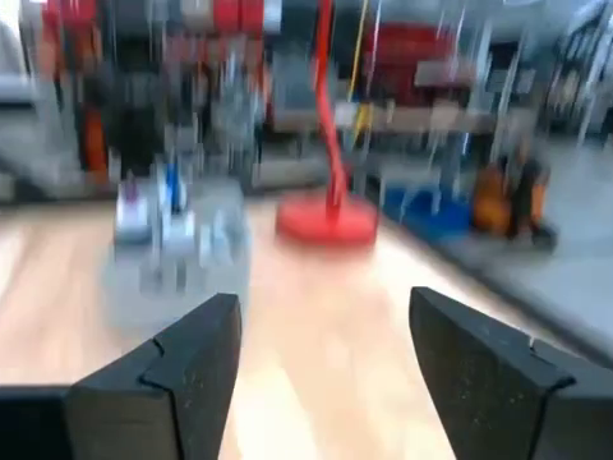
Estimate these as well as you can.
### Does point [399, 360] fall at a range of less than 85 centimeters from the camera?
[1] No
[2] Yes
2

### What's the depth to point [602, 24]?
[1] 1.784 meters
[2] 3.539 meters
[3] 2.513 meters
2

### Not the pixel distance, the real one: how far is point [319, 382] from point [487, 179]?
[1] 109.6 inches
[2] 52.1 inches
1

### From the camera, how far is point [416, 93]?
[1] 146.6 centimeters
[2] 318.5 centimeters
2

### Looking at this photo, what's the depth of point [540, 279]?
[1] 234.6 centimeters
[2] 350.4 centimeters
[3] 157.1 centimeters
1

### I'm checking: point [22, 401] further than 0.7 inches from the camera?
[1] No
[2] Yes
2

